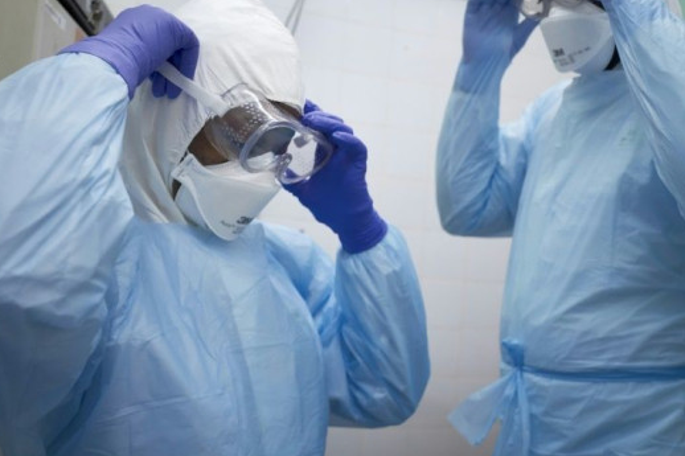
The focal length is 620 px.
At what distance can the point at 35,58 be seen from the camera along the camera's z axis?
43.1 inches

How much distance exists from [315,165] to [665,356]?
2.22ft

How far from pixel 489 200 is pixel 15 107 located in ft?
3.46

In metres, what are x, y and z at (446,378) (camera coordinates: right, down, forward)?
(0.36, 0.52, 2.13)

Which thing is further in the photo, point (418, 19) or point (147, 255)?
point (418, 19)

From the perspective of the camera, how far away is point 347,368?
1.15 meters

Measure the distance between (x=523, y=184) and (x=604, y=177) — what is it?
366 millimetres

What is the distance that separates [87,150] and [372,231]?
0.54 m

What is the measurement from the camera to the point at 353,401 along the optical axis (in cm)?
115

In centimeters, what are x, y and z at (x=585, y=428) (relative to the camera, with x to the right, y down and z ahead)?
(42, 34, 105)

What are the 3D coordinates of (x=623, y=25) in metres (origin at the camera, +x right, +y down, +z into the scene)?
(0.45, -0.32, 0.94)

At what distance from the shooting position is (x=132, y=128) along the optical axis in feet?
3.07

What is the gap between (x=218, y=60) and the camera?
91 centimetres

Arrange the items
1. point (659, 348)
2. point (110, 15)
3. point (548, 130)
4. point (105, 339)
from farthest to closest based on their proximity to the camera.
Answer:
point (110, 15) > point (548, 130) > point (659, 348) > point (105, 339)

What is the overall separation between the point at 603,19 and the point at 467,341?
4.30ft

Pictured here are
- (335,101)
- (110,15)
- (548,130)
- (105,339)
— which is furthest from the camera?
(335,101)

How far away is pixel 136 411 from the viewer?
803 millimetres

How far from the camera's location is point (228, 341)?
877 millimetres

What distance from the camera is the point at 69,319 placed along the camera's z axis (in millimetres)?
676

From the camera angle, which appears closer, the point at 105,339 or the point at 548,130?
the point at 105,339

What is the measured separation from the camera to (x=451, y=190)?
1.43 meters

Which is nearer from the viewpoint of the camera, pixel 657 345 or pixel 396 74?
pixel 657 345

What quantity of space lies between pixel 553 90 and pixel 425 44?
0.77 m
